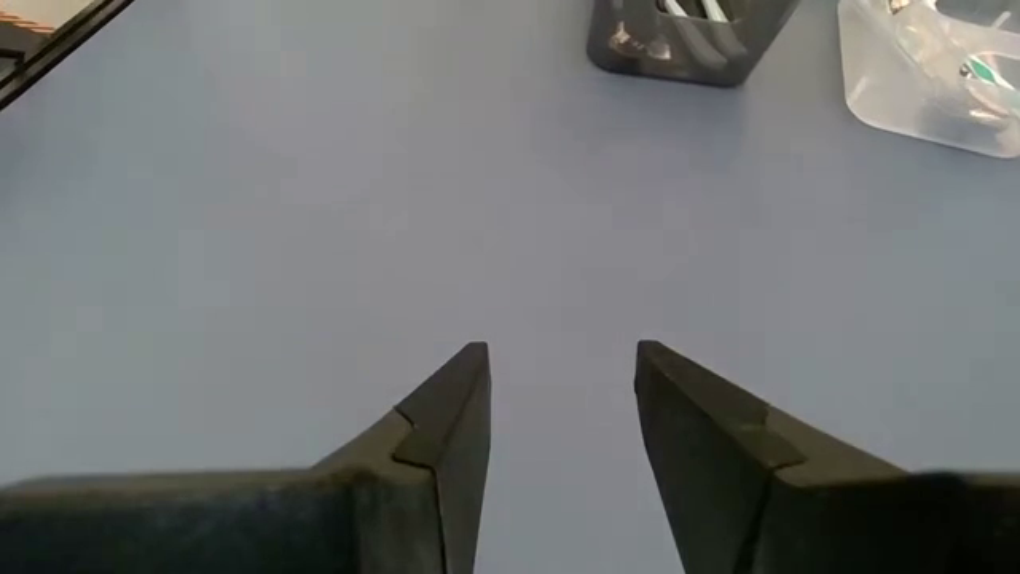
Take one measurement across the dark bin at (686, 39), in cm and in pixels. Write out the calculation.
Real size: about 12.5 cm
Edges: (587, 43), (772, 43)
Apparent size = 772 - 587 = 185 px
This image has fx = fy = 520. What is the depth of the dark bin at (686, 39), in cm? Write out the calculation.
Depth = focal length * real size / apparent size = 520 * 12.5 / 185 = 35.1 cm
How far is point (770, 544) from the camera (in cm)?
6.1
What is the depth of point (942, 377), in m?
0.271
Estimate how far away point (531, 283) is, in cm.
28.5
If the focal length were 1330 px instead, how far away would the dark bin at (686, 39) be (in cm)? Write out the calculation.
Depth = focal length * real size / apparent size = 1330 * 12.5 / 185 = 89.9 cm
